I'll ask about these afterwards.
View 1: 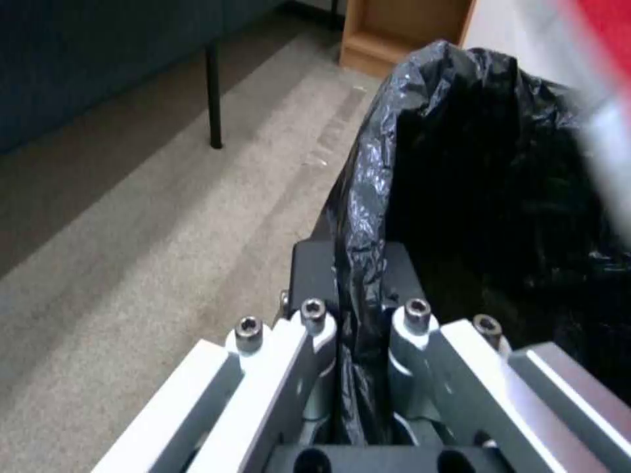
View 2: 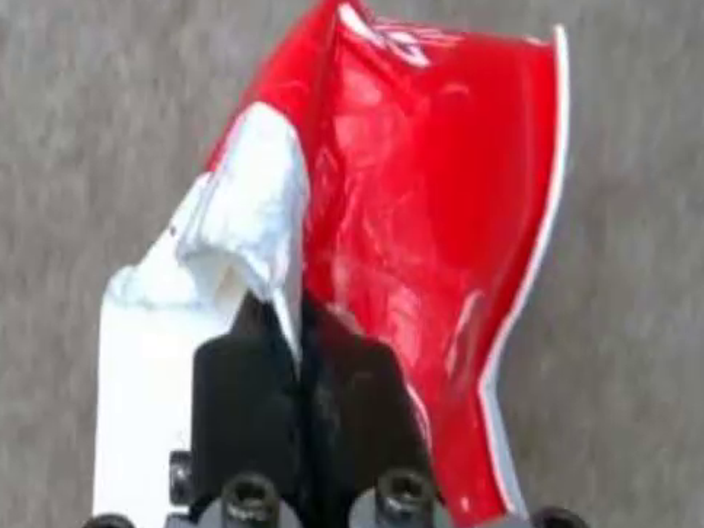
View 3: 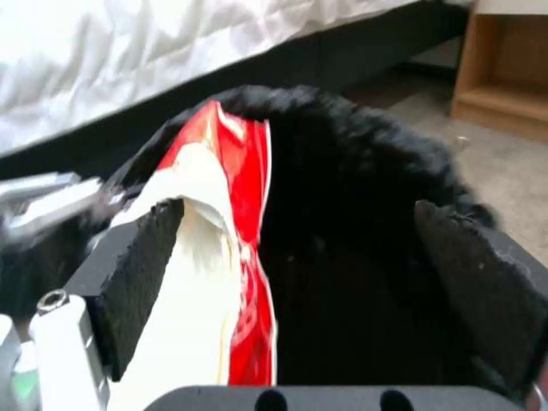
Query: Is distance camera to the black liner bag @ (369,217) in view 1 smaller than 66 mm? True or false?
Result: False
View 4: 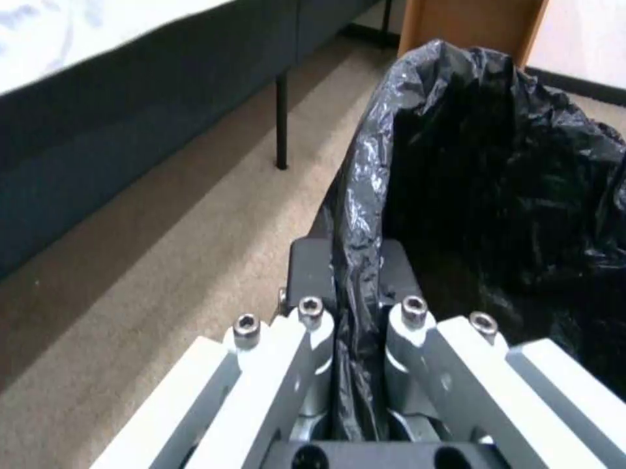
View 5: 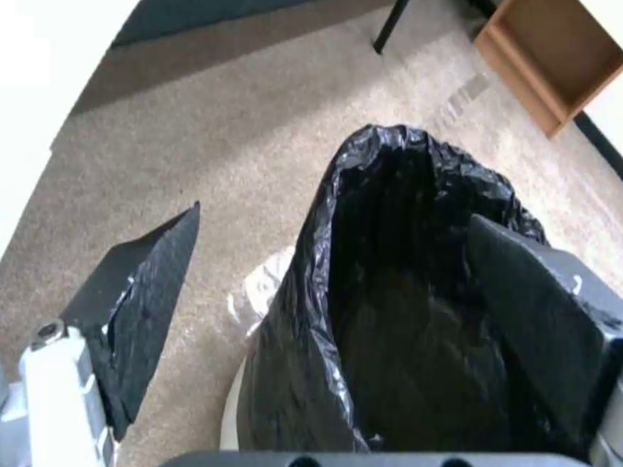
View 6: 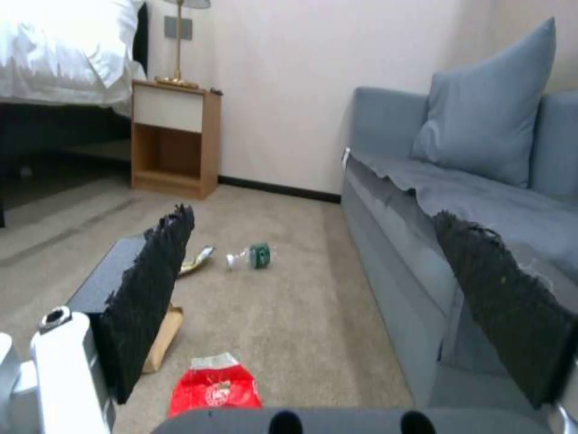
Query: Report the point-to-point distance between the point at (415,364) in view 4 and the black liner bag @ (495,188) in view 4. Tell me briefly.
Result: About 148 mm apart.
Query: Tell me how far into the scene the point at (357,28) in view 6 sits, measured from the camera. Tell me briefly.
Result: It's about 1806 mm away.
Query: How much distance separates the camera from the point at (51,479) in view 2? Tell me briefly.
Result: Maybe 204 mm.
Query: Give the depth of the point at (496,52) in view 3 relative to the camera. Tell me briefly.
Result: Estimated at 1103 mm.
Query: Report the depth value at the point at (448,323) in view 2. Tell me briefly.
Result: It's roughly 149 mm from the lens.
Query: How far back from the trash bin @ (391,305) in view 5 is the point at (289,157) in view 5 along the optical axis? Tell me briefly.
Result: The point at (289,157) in view 5 is 246 mm farther back.
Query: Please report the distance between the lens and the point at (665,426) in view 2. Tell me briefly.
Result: 199 mm from the camera.
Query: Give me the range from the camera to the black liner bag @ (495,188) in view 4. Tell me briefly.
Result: I'd estimate 195 mm.
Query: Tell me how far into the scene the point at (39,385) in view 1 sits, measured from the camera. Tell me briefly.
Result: Roughly 378 mm.
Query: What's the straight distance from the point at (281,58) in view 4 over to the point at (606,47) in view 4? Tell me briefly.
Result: Roughly 1315 mm in a straight line.
